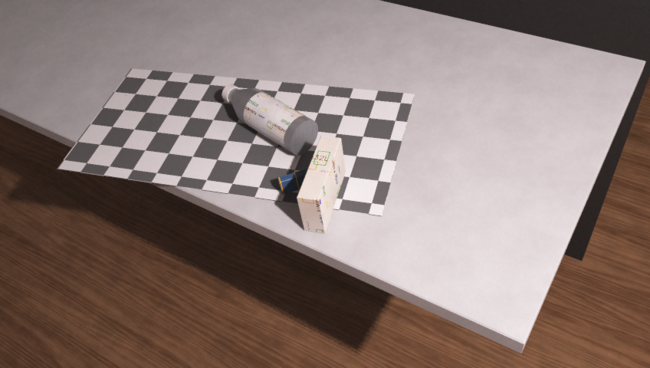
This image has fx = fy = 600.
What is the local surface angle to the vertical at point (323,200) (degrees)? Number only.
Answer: 0
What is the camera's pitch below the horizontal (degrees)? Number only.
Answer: 48
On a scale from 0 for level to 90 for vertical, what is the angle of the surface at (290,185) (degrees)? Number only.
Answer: 90
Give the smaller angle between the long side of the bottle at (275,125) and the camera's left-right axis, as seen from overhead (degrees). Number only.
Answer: 43
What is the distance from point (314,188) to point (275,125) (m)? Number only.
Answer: 0.168
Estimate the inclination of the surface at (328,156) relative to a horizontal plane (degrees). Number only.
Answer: 1
